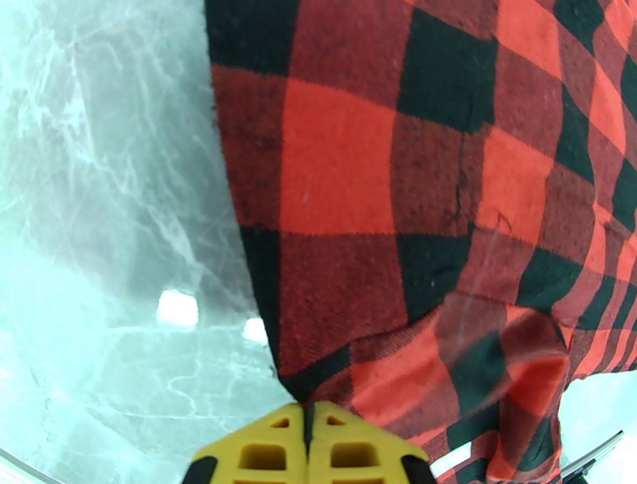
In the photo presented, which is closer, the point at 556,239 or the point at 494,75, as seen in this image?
the point at 494,75

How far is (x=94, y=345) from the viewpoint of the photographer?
0.364ft

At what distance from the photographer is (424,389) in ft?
0.437

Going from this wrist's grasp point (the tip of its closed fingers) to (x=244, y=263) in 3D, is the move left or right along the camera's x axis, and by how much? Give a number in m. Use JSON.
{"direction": "left", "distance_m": 0.024}

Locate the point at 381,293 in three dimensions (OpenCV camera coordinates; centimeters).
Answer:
(2.5, 1.5, 11.6)

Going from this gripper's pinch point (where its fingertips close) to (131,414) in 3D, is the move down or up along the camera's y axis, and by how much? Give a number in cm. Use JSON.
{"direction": "down", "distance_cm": 2.8}

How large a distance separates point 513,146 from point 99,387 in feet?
0.666

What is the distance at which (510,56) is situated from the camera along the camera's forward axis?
0.317 feet

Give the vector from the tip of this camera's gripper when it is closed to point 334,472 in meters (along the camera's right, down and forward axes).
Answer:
(0.003, -0.003, -0.034)

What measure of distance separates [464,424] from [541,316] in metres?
0.070

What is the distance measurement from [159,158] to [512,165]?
12.9 cm

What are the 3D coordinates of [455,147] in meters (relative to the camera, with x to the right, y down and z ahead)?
(0.051, -0.035, 0.105)

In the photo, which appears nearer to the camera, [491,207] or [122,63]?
[122,63]

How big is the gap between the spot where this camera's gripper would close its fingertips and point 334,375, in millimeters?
28

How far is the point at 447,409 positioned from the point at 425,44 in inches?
6.20

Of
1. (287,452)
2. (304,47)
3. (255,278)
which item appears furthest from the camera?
(255,278)

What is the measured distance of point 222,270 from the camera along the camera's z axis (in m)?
0.109

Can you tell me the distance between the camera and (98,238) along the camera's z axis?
9.9 cm

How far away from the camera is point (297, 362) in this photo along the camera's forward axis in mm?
115

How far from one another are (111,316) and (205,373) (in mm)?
43

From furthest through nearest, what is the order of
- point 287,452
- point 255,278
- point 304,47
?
point 255,278 > point 304,47 > point 287,452

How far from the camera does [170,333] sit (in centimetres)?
11.4

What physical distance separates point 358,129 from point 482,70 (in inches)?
2.23

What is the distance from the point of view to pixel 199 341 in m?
0.117

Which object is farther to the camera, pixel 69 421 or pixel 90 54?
pixel 69 421

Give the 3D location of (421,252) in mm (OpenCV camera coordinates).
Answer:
(39, 1, 114)

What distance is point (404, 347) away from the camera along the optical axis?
0.407 ft
